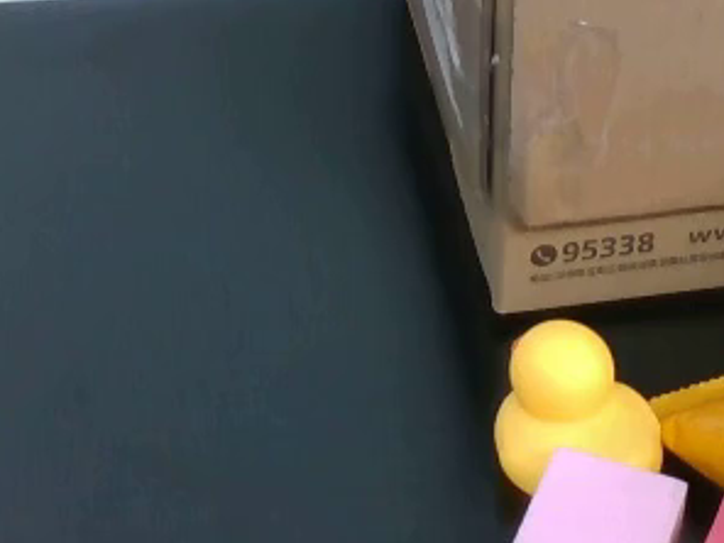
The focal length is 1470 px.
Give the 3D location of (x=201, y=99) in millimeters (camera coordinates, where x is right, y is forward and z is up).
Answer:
(-64, 589, 69)

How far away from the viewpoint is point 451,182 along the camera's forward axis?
54.6cm

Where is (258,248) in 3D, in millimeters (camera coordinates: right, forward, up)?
(-37, 521, 8)

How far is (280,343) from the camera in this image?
48.5 cm

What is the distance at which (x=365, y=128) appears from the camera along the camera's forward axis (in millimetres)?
571

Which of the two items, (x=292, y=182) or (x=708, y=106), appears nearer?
(x=708, y=106)

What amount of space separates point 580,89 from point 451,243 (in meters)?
0.105

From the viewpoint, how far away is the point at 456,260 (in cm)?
51.2

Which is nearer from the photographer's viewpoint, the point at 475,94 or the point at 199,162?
the point at 475,94

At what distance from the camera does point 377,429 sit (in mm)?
456

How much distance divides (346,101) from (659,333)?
170mm

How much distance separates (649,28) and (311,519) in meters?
0.172

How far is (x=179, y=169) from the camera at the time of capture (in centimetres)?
55.6

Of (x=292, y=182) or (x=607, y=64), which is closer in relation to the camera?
(x=607, y=64)

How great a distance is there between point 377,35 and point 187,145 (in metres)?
0.103

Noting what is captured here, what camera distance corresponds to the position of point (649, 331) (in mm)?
485

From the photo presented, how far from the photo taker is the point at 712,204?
1.533ft

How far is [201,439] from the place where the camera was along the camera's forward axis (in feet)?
1.495

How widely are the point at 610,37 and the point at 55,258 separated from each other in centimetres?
21.4

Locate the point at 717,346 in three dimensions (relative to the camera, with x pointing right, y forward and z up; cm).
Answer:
(11.6, 47.8, -2.4)

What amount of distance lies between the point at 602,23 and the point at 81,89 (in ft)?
0.841
